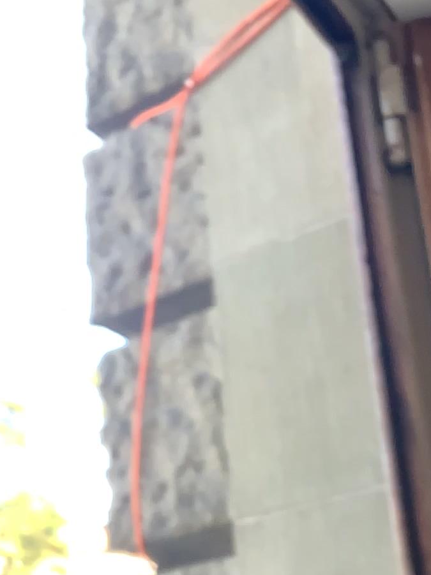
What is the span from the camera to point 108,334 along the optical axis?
7.29 ft

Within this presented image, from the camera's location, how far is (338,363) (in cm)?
175

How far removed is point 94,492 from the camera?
210cm

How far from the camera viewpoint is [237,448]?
1.82 meters

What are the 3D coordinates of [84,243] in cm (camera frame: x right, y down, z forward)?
(-29, -10, 234)

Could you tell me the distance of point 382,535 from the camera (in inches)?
63.1

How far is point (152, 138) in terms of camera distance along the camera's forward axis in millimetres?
2301

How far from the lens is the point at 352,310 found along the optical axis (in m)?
1.74

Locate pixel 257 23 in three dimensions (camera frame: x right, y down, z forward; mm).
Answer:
(86, -531, 2144)

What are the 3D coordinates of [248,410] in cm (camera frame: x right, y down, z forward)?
(6, 22, 183)

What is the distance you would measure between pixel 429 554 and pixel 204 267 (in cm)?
87

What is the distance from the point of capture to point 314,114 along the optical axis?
196cm

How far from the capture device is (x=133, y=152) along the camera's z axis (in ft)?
7.65
